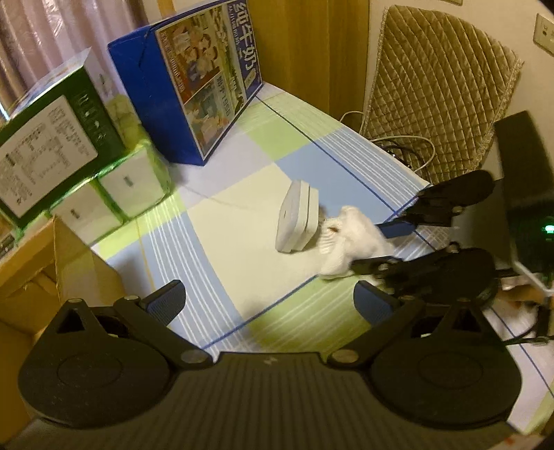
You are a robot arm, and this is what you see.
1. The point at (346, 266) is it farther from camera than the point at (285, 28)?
no
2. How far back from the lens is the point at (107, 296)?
21.6 cm.
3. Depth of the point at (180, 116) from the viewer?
It's 31.3 cm away.
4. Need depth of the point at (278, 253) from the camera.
Approximately 28.7 cm.
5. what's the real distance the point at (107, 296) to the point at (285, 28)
Approximately 64.4 cm.
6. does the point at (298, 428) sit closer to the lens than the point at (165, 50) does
yes
